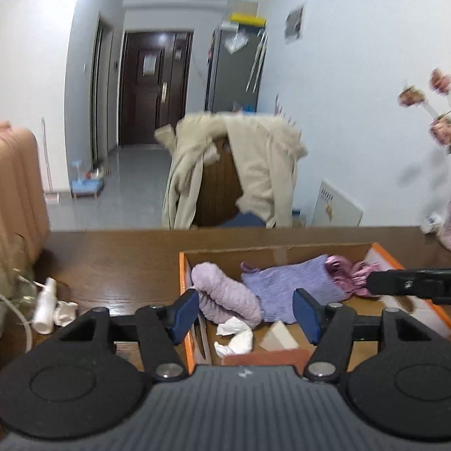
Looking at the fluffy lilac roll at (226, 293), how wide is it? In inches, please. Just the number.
2.4
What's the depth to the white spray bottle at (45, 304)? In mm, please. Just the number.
261
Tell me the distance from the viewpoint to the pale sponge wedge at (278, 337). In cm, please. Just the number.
28.0
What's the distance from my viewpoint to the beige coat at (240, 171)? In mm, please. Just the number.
1004
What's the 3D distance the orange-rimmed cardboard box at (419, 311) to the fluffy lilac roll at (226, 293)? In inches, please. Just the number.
11.1
